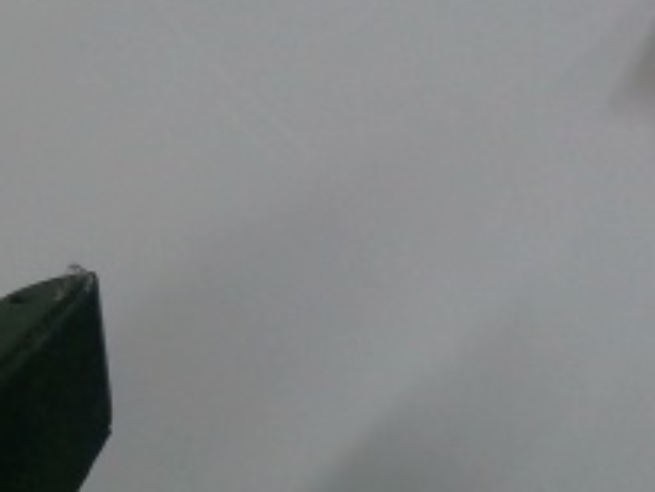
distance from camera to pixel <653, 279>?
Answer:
6.6 inches, roughly.
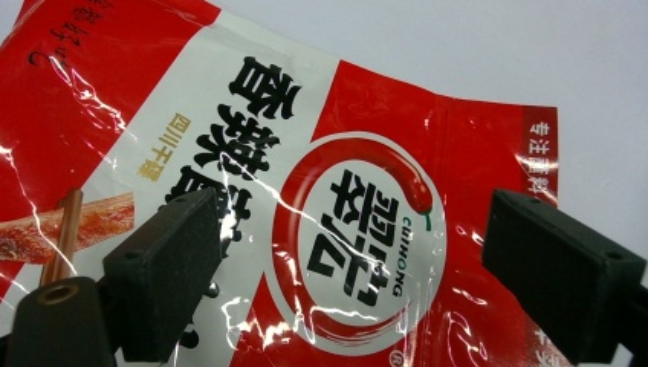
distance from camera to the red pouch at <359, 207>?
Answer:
4.9 inches, roughly.
